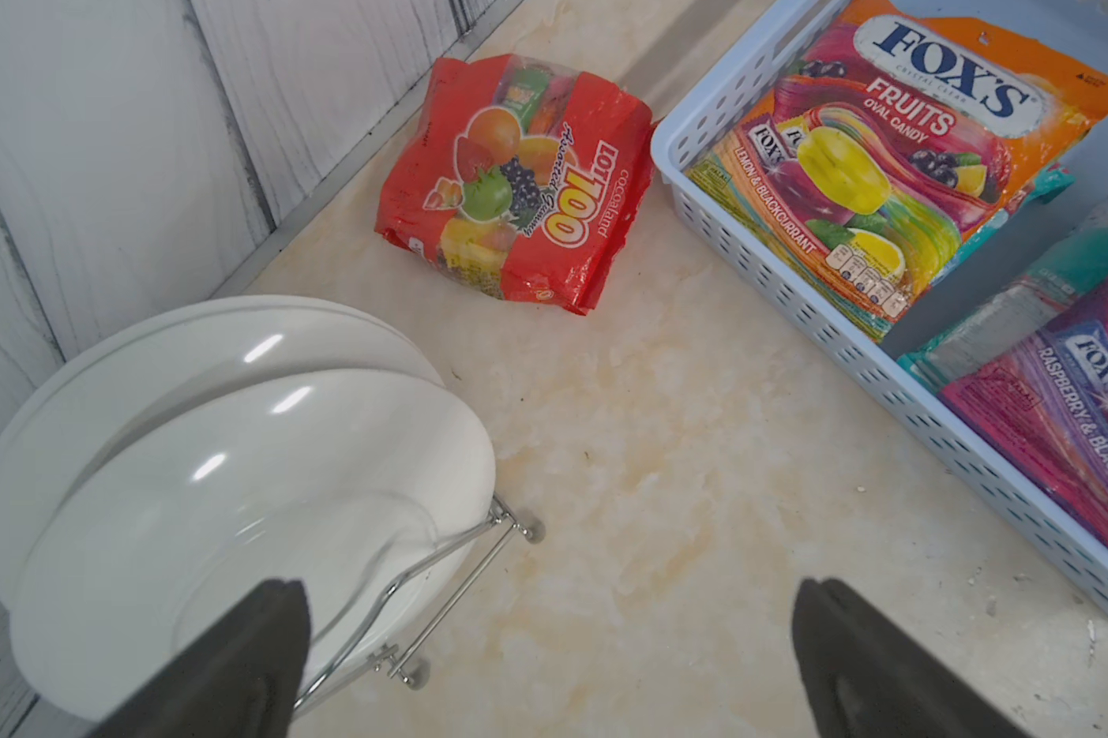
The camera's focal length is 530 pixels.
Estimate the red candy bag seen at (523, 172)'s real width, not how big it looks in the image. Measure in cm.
15.3
